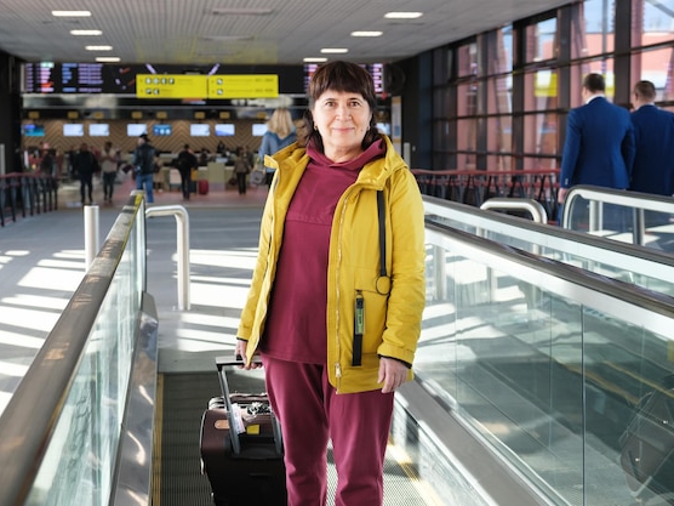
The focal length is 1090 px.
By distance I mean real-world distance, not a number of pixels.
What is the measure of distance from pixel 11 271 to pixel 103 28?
892 centimetres

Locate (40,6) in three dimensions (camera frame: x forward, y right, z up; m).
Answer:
(16.39, -4.46, 3.71)

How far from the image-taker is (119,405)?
4.45m

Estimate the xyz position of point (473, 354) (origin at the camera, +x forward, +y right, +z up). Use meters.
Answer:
(4.88, 0.61, -0.45)

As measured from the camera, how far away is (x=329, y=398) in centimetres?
325

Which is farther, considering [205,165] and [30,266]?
[205,165]

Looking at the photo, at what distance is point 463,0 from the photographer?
16.3 meters

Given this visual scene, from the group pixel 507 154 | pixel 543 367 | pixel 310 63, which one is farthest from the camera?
pixel 310 63

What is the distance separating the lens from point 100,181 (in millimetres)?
39167

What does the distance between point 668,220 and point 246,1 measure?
9.54 metres

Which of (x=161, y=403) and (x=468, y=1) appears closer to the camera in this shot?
(x=161, y=403)

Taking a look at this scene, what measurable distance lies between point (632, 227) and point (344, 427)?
5514 mm

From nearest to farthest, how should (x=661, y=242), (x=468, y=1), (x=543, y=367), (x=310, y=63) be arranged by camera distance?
(x=543, y=367) < (x=661, y=242) < (x=468, y=1) < (x=310, y=63)

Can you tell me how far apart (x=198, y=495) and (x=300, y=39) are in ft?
57.6

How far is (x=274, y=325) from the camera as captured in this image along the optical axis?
3207mm

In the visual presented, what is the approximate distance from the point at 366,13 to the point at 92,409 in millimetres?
15357

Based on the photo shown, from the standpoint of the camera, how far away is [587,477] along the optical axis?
334 centimetres

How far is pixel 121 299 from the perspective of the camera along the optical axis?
16.9 feet

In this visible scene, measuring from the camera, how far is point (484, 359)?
4.68 metres

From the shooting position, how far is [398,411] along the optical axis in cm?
569

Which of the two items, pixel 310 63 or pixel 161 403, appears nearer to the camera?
pixel 161 403

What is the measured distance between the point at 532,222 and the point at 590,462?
6.93 feet

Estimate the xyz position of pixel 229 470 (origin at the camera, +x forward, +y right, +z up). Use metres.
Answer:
(4.71, -0.46, -0.94)
